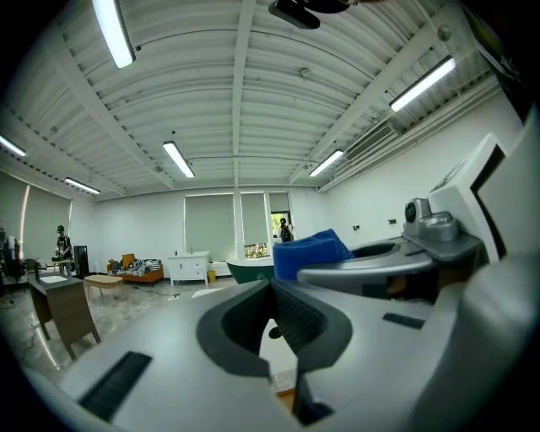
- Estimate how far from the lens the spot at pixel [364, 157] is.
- approx. 241.8 cm
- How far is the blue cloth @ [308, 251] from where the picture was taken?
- approx. 10.9 cm
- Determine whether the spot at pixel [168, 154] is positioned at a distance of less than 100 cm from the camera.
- no
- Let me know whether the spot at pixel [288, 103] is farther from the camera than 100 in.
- no
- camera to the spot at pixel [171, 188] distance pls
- approx. 304.7 cm
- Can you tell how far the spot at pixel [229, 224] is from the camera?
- approx. 375.2 cm
